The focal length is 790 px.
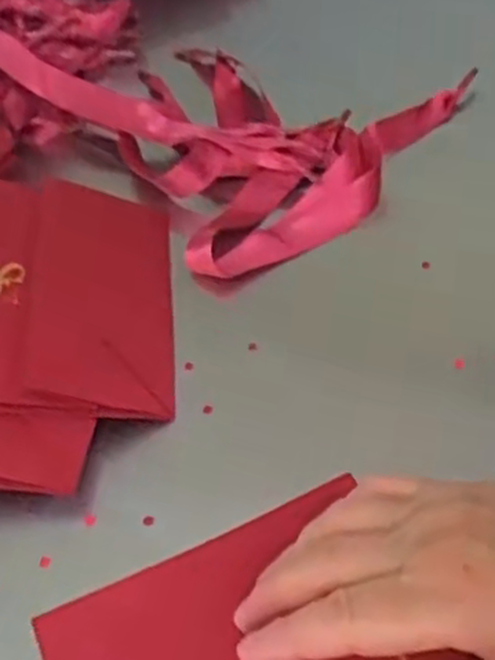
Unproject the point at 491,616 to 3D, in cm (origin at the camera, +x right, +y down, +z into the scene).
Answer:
(8.0, 9.4, 25.4)

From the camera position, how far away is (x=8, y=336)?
374 millimetres

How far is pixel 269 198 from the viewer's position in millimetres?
460

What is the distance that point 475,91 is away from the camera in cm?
50.5

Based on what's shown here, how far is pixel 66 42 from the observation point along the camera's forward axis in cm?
56.5

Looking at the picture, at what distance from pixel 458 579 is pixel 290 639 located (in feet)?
0.20

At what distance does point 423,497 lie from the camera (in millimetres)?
301

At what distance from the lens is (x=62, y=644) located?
30.0cm

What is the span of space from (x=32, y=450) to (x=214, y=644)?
0.12 m

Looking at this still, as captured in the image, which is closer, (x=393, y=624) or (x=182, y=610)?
(x=393, y=624)

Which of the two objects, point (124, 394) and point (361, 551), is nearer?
point (361, 551)

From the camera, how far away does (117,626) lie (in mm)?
303

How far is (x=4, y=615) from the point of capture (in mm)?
348

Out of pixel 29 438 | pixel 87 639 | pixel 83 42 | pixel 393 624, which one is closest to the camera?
pixel 393 624

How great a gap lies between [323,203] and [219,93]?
0.14 meters

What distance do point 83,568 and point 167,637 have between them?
0.08 metres

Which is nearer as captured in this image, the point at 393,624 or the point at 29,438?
the point at 393,624

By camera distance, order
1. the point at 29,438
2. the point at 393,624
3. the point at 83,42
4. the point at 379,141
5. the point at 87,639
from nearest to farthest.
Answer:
the point at 393,624, the point at 87,639, the point at 29,438, the point at 379,141, the point at 83,42

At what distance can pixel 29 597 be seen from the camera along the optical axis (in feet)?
1.16

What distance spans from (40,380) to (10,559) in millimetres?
80

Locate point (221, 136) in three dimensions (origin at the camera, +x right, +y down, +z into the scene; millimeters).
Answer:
(-15, -114, 468)

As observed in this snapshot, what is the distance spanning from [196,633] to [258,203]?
0.25 meters

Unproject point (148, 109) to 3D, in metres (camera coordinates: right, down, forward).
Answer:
(-0.061, -0.137, 0.498)
